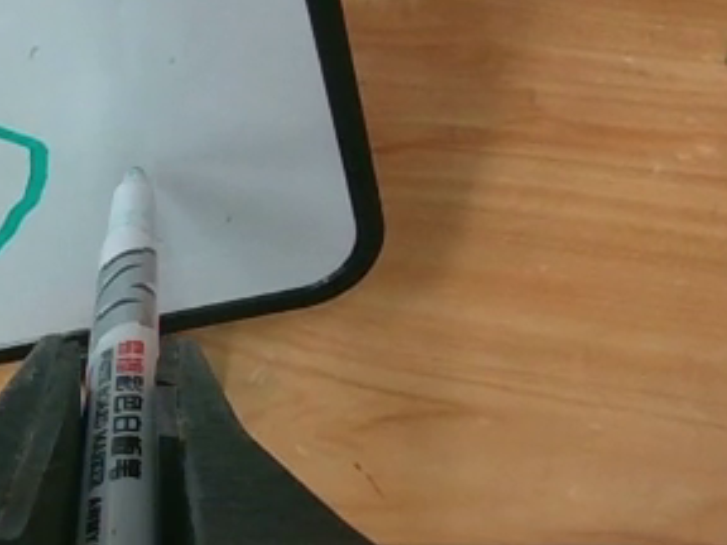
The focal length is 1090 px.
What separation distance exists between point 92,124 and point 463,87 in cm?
10.8

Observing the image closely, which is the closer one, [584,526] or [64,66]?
[64,66]

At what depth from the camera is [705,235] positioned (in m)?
0.263

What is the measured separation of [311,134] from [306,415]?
0.080 meters

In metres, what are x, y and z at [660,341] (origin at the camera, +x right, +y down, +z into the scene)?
(0.064, 0.015, 0.258)

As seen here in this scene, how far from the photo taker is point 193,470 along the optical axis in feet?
0.314

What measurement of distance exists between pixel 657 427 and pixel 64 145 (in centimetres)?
14.3

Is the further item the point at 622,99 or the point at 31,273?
the point at 622,99

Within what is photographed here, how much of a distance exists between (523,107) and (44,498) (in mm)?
200

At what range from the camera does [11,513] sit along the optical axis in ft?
0.277

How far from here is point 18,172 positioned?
0.672ft

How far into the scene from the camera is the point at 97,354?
14.6cm

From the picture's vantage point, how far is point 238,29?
0.188m

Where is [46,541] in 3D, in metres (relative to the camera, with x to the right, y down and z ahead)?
(-0.028, 0.024, 0.093)

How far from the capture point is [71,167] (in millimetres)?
206

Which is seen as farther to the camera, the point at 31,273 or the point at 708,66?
the point at 708,66

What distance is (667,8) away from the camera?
276 mm

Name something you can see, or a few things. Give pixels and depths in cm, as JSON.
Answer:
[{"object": "marker", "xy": [124, 268], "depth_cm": 17.0}]
